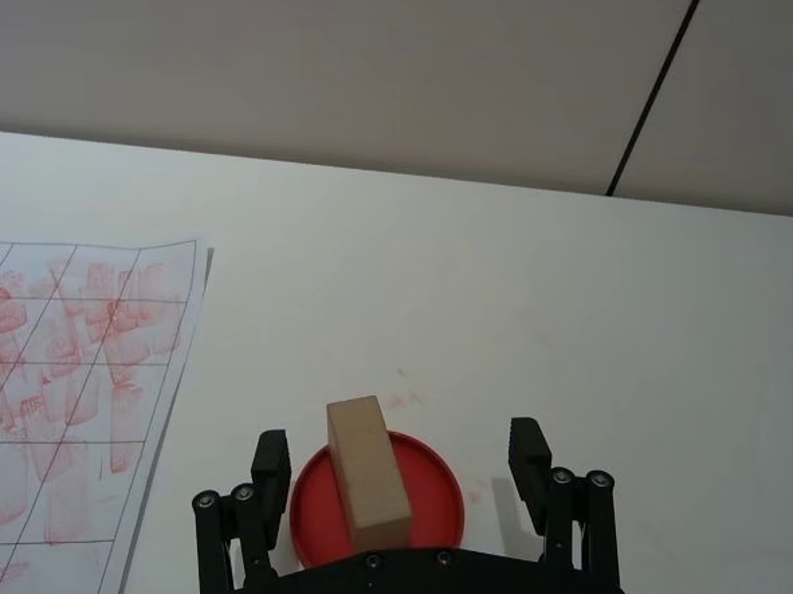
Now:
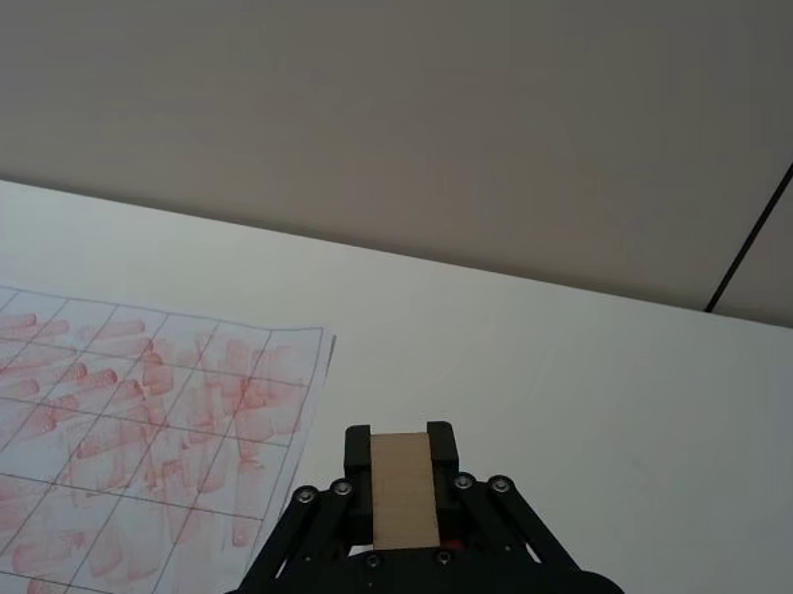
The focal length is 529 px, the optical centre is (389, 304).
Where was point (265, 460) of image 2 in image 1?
[142, 382]
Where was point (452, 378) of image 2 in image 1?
[342, 276]
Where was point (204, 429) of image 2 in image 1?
[68, 360]
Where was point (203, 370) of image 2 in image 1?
[61, 299]
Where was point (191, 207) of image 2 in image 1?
[31, 127]
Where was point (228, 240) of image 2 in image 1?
[80, 160]
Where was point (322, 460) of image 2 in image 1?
[207, 374]
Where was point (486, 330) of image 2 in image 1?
[375, 226]
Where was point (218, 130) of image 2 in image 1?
[41, 27]
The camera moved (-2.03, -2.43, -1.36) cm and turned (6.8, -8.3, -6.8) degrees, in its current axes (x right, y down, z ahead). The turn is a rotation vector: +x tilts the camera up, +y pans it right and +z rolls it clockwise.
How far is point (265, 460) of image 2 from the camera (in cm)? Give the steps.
Match in image 1: (142, 382)
Lens distortion: small
Corrected for the turn = (142, 382) rotated by (-6.8, 8.3, 6.8) degrees = (215, 417)
Parallax in x = 215 − 265 = -50 px
Pixels from centre = 215 − 389 = -174 px
Depth = (focal length × move right − pixels from centre × move ahead) / parallax = (529 × (-2.03) − (-174) × (-1.36)) / (-50) = (-1073.87 − 236.64) / (-50) = -1310.51 / (-50) = 26.2 cm
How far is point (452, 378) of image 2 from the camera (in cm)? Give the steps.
Match in image 1: (342, 276)
Lens distortion: small
Corrected for the turn = (342, 276) rotated by (-6.8, 8.3, 6.8) degrees = (419, 338)
Parallax in y = 338 − 378 = -40 px
Pixels from centre = 338 − 304 = 34 px
Depth = (focal length × move down − pixels from centre × move ahead) / parallax = (529 × (-2.43) − 34 × (-1.36)) / (-40) = (-1285.47 − (-46.24)) / (-40) = -1239.23 / (-40) = 31.0 cm
